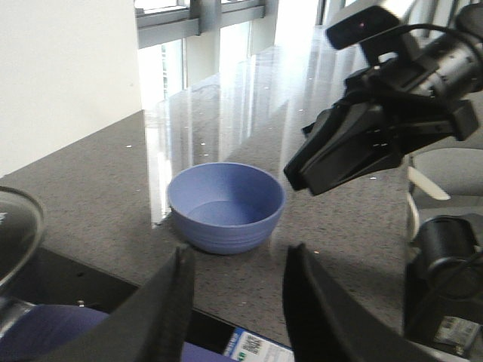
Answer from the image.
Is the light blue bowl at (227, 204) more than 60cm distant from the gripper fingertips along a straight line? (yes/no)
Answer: no
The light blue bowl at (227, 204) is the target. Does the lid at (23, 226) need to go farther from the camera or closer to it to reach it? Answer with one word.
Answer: farther
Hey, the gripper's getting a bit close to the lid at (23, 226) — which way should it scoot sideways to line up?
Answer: left
